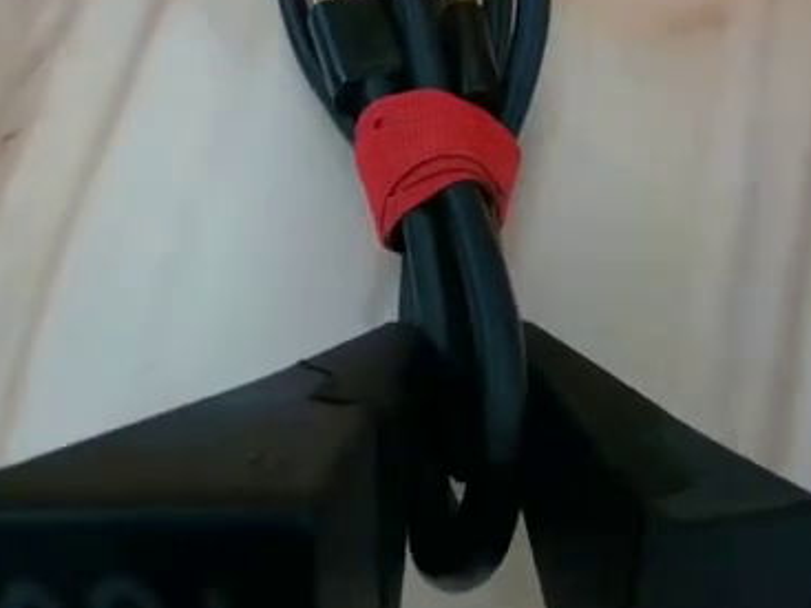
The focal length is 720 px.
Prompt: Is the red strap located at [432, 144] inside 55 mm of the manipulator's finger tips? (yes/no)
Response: Yes

